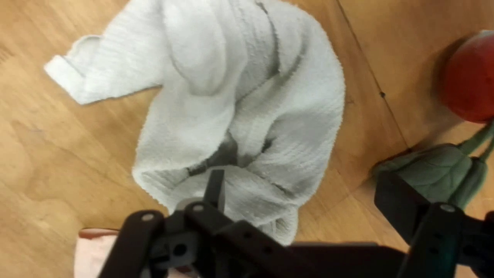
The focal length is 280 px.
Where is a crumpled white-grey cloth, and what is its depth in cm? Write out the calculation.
Position in the image: (247, 116)
Endpoints: (51, 59), (335, 137)
Size in the image = sqrt((335 - 51)**2 + (137 - 59)**2) = 295 px
Real size ~ 21.4 cm
Distance = focal length * real size / size in the image = 280 * 21.4 / 295 = 20.3 cm
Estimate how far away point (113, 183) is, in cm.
23.5
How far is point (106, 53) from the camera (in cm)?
19.2
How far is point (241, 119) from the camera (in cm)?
20.2
